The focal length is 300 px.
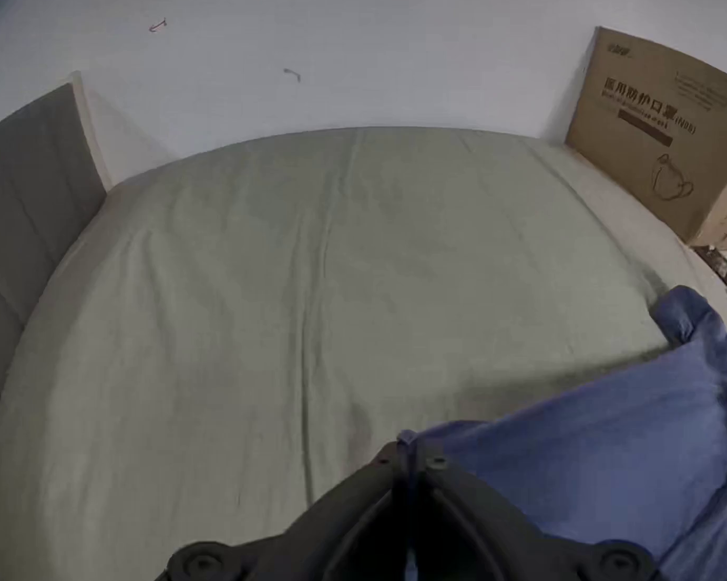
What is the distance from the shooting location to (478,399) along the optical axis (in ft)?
0.750

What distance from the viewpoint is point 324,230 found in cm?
40.0

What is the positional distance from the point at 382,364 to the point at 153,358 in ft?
0.801

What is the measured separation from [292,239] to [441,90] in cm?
68.0

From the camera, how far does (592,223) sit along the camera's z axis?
0.440m

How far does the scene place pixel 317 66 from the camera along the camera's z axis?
24.97 inches

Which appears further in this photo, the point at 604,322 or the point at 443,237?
the point at 443,237

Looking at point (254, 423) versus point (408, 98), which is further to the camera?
point (408, 98)

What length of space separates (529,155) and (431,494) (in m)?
0.849

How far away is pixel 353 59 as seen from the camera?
635 mm

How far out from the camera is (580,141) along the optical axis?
0.791m

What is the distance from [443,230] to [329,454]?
316 millimetres

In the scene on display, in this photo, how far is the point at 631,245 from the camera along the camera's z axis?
15.90 inches

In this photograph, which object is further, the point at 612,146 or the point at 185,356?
the point at 612,146

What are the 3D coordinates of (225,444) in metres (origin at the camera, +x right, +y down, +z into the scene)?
(-0.118, 0.121, 0.209)

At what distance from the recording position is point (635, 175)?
0.596 meters

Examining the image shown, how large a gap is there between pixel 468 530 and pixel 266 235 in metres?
0.402

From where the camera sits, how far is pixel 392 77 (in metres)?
0.683

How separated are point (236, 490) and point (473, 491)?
0.200 metres

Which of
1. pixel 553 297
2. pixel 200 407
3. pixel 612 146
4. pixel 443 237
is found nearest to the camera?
pixel 200 407

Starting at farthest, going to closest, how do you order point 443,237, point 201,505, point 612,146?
point 612,146, point 443,237, point 201,505

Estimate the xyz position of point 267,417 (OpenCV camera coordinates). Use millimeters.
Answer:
(-82, 102, 226)

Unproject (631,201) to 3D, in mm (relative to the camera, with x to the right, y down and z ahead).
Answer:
(697, -266, 560)
